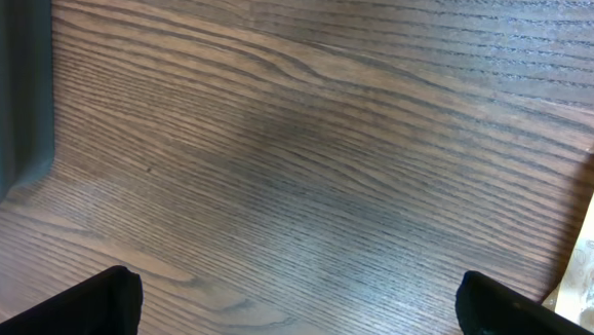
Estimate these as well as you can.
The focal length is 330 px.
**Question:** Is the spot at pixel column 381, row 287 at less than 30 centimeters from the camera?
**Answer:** Yes

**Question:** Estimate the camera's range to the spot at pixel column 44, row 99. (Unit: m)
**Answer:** 0.216 meters

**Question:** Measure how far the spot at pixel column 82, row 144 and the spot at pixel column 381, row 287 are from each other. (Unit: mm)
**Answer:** 216 millimeters

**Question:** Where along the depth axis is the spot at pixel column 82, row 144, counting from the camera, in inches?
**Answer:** 8.9 inches

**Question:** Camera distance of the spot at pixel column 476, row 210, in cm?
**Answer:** 16.5 centimeters

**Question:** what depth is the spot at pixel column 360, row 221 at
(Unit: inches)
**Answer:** 7.2 inches

